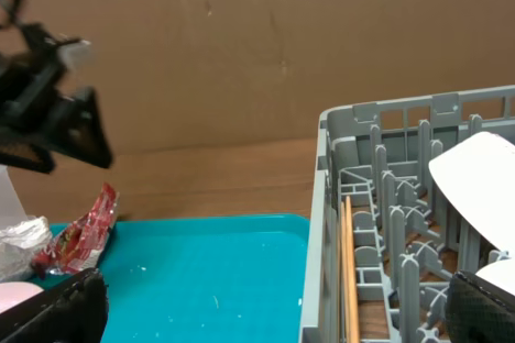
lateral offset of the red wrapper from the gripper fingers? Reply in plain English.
Should be 9.4 inches to the left.
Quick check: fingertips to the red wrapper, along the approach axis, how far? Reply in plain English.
Something like 9.9 inches.
